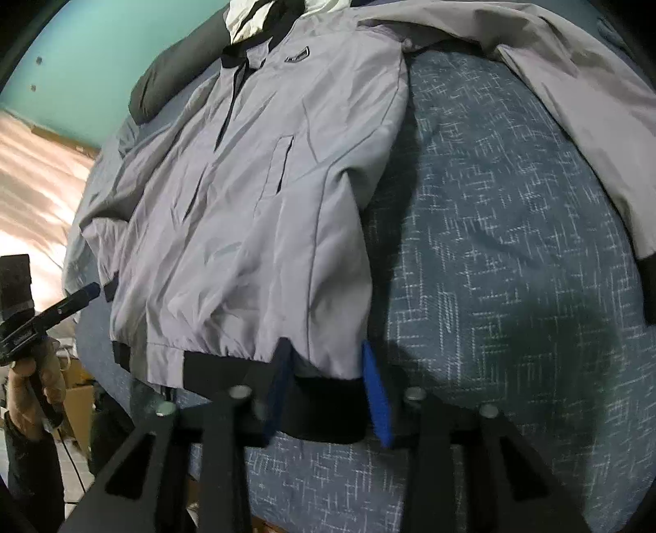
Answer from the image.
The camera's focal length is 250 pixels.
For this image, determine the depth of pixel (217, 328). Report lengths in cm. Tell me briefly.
Somewhere near 16.0 cm.
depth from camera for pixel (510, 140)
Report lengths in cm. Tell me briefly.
The camera is 11.5 cm from pixel (510, 140).
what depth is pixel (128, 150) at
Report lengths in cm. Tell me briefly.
I'd estimate 86.2 cm.
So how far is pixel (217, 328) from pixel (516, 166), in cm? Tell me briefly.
roughly 22.2 cm
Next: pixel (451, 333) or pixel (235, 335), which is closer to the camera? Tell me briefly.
Pixel (451, 333), it seems.
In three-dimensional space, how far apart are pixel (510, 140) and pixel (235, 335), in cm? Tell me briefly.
That's roughly 22.6 cm.
